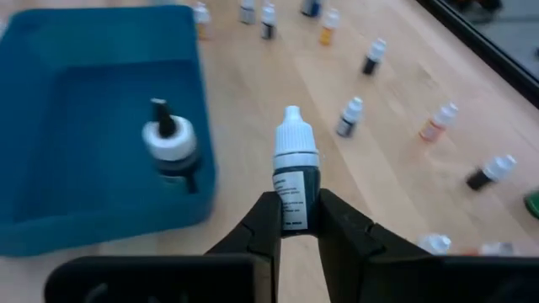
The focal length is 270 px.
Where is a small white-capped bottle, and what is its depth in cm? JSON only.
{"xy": [352, 114], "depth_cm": 28.4}
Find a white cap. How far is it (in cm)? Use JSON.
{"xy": [296, 151], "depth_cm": 9.7}
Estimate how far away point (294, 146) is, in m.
0.098
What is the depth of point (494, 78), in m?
0.396
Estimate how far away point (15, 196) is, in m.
0.235
